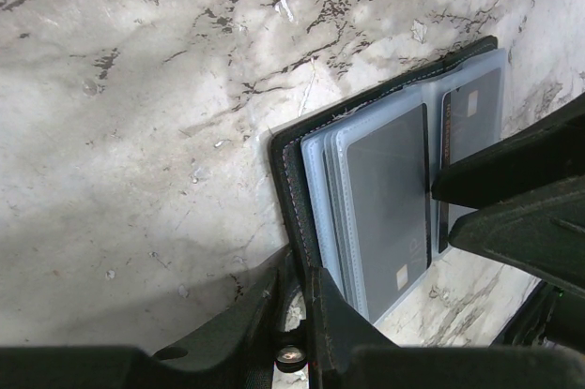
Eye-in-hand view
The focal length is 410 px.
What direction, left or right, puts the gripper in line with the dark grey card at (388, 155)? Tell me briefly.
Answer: The dark grey card at (388, 155)? right.
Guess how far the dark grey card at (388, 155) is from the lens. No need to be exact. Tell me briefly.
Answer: Depth: 16 centimetres.
